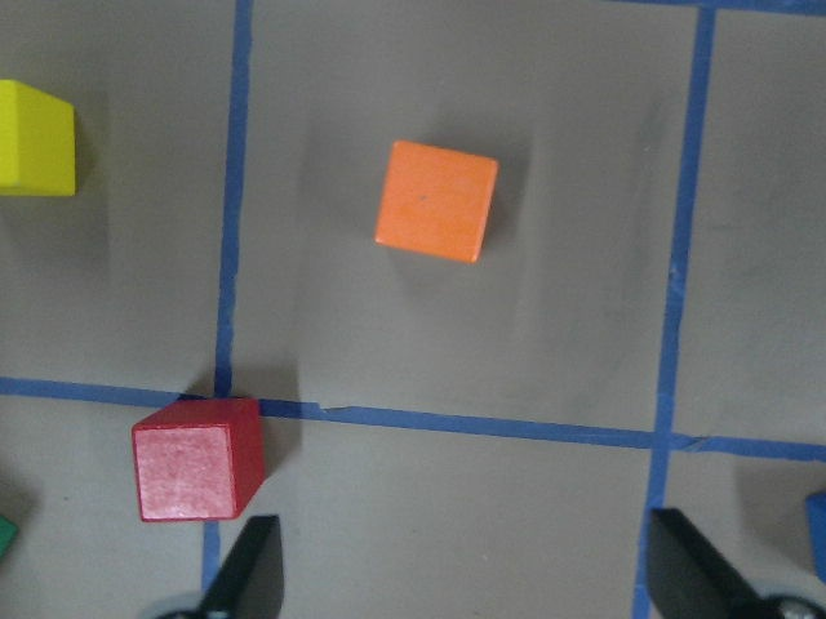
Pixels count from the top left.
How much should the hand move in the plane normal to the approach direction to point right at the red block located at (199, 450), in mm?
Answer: 116 millimetres to the left; 24 millimetres down
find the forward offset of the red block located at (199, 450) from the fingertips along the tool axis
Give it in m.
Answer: 0.126 metres
